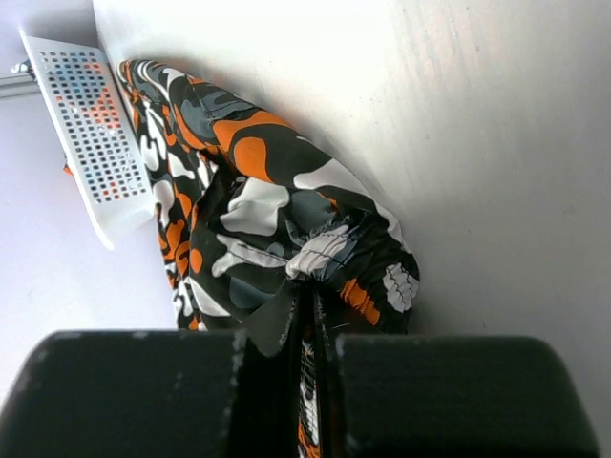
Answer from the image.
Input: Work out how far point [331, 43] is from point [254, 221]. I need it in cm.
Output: 8.3 centimetres
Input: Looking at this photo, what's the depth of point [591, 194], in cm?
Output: 8.6 centimetres
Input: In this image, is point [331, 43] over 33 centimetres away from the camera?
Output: no
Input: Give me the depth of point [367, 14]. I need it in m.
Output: 0.119 metres
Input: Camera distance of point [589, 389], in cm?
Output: 9.9 centimetres
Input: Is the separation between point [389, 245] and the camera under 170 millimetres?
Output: yes
